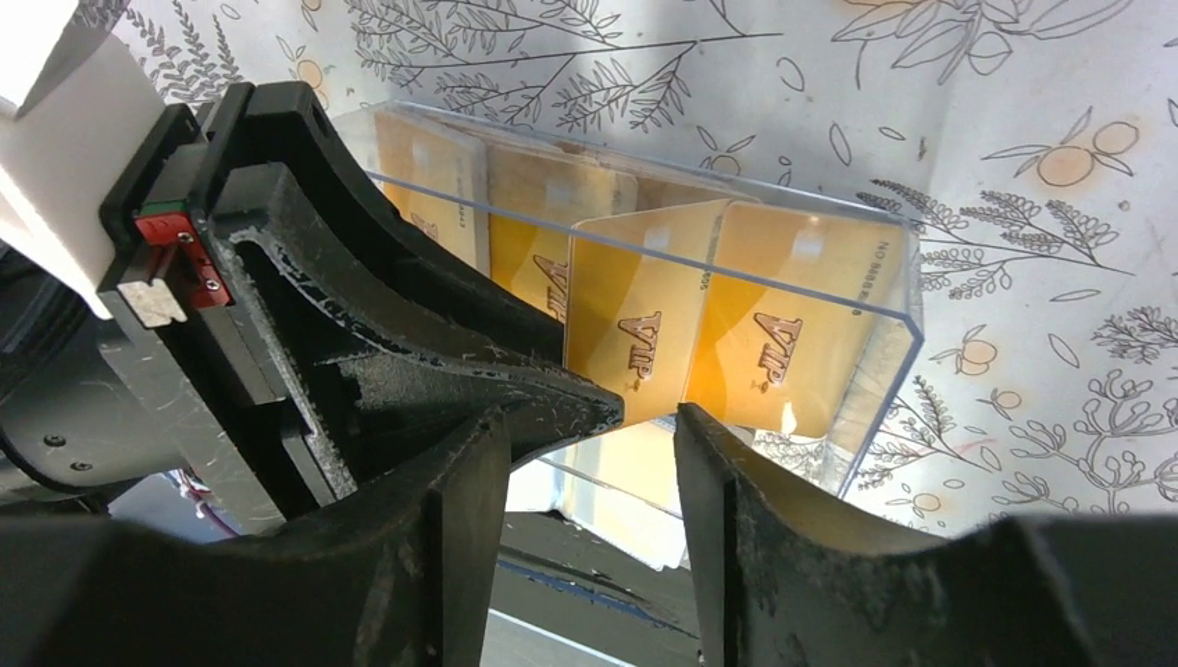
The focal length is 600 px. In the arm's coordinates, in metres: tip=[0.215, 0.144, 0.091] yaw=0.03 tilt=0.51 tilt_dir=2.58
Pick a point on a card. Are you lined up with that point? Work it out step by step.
Card: at (431, 156)
Spot straight below the gripper: (652, 328)
Gap right in the image ~ -0.092 m
Gap up in the image ~ 0.035 m
Image right, in the arm's axes = (cos(yaw), sin(yaw)) = (cos(0.03), sin(0.03)) = (1.000, 0.030)
Image up, in the arm's axes = (-sin(yaw), cos(yaw)) = (-0.030, 1.000)
Move = gap right * image right + gap up * image up = -0.092 * (1.000, 0.030) + 0.035 * (-0.030, 1.000) = (-0.093, 0.032) m
New position = tip + move = (0.215, 0.144) + (-0.093, 0.032) = (0.122, 0.176) m
Length of the move = sqrt((-0.093)**2 + 0.032**2) = 0.098 m
Lined up (within 0.02 m)? 0.098 >= 0.02, so no
